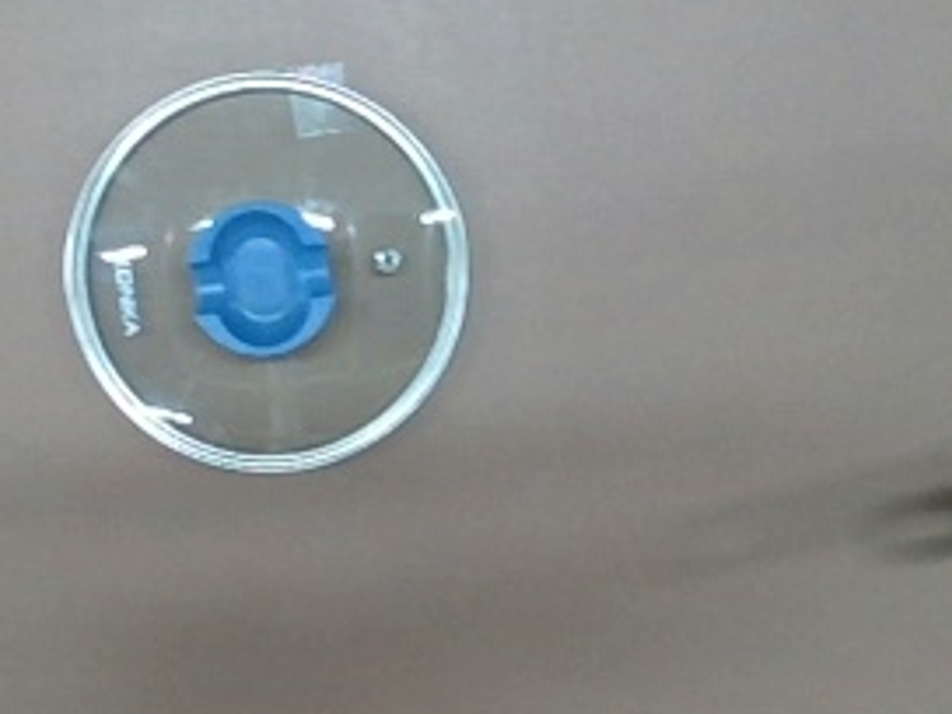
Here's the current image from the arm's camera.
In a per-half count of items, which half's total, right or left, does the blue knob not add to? right
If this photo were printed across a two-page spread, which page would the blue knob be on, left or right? left
